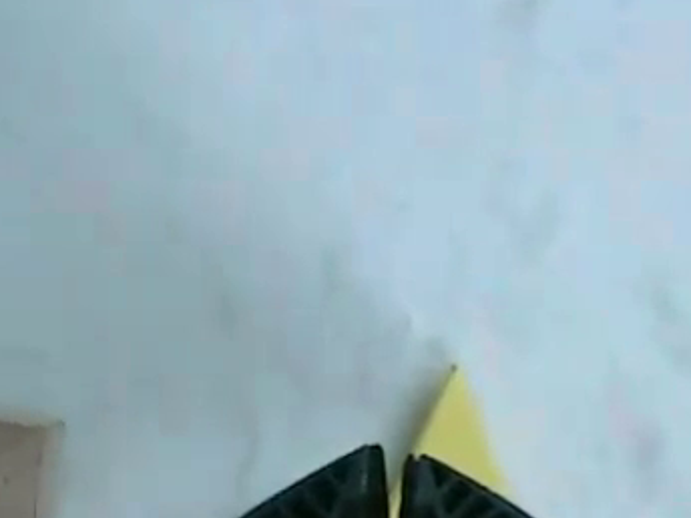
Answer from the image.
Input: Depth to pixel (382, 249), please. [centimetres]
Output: about 15.3 cm
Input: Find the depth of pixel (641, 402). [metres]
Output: about 0.146 m
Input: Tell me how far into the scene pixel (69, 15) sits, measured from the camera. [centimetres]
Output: about 16.1 cm
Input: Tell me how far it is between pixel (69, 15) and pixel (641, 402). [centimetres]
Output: about 11.5 cm
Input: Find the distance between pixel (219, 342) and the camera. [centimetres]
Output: about 15.7 cm
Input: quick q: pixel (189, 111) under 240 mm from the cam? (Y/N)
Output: Y
